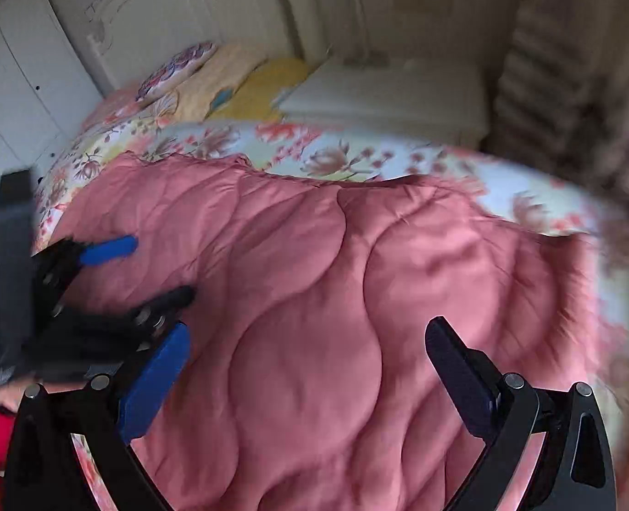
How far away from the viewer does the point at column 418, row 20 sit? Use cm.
57.6 cm.
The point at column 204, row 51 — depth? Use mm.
770 mm.
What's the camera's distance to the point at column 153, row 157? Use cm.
38.4 cm.
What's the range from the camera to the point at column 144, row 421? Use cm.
6.1 cm.
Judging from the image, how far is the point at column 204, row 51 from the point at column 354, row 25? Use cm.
54.6 cm.
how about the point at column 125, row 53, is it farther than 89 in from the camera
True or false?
False.
